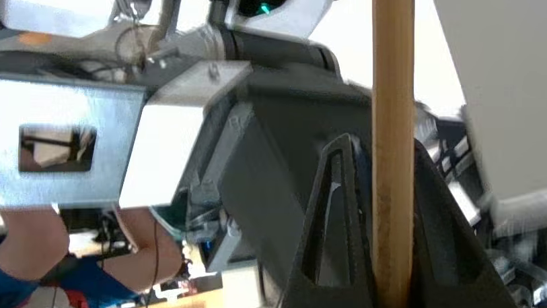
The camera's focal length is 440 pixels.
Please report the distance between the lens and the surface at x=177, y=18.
756 mm.

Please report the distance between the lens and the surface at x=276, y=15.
843 mm.

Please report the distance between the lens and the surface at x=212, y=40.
489 mm.

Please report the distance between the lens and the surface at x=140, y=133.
382 mm.

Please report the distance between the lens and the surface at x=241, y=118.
417 mm.

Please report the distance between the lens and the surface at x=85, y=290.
1423 mm.

